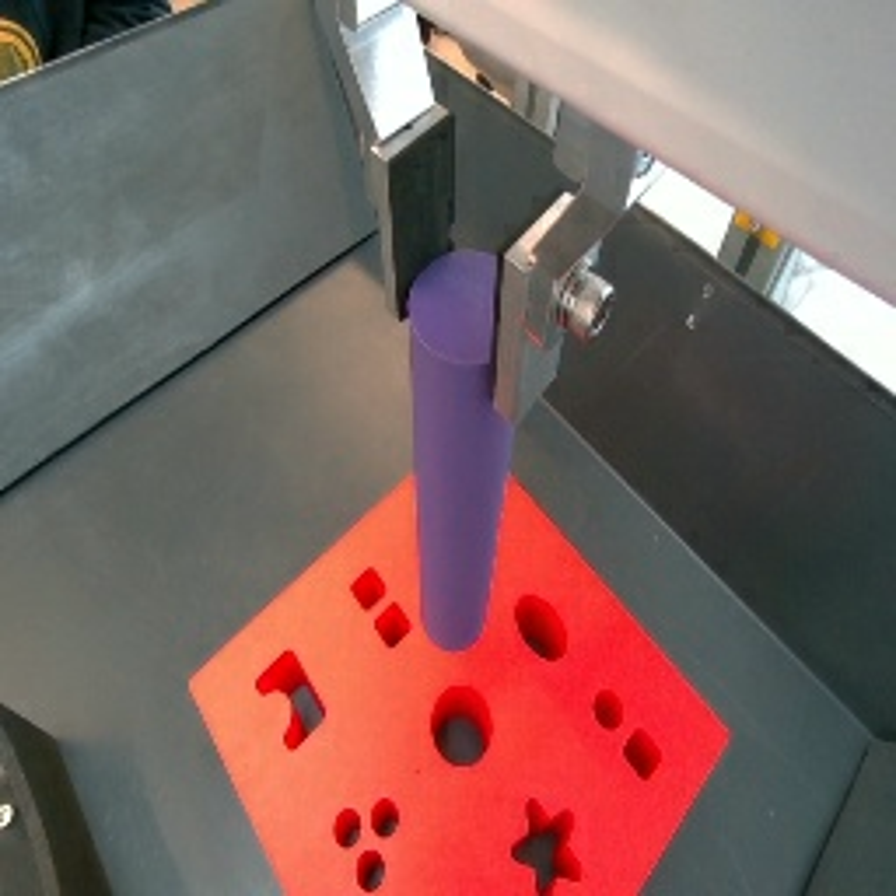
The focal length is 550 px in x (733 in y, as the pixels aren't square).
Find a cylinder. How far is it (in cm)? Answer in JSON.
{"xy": [453, 456], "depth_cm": 16.5}
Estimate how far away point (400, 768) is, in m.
0.305
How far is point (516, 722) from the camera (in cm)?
31.8
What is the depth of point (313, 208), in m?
0.558
